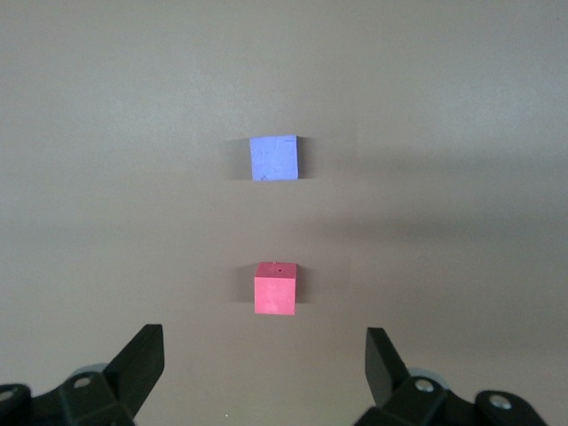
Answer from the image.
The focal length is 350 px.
**Question:** What depth does the camera see the bluish-purple cube @ 272,153 at? Tell me briefly.
**Answer:** About 45.9 centimetres from the camera.

**Question:** Estimate how far from the lens the pinkish-red cube @ 275,279 is. Tell me briefly.
**Answer:** 50.5 centimetres.

**Question:** Measure the width of the bluish-purple cube @ 272,153 from the image. Tell me briefly.
**Answer:** Best guess: 6.1 centimetres.

**Question:** Grasp planning: width of the pinkish-red cube @ 275,279? Tell me briefly.
**Answer:** The pinkish-red cube @ 275,279: about 5.9 centimetres.

